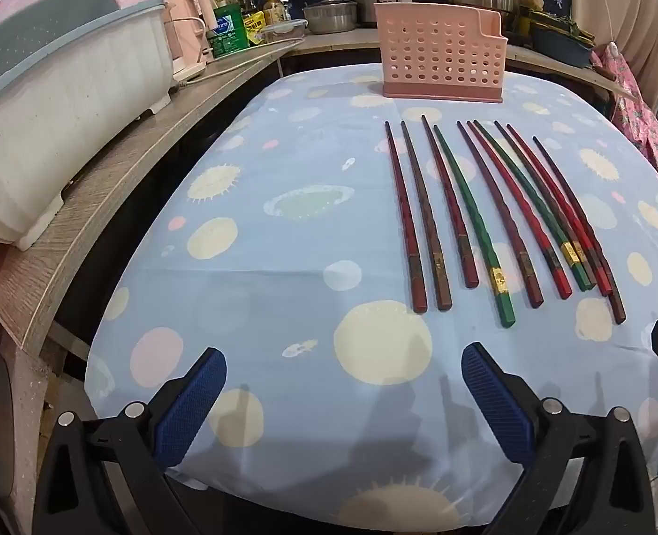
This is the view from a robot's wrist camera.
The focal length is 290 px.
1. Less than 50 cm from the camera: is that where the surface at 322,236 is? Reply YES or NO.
YES
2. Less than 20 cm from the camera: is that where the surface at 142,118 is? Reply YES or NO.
NO
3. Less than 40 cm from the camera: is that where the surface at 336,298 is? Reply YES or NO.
YES
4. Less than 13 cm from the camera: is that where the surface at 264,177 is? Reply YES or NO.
NO
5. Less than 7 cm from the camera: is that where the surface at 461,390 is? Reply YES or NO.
NO
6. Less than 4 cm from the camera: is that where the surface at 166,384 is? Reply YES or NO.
NO
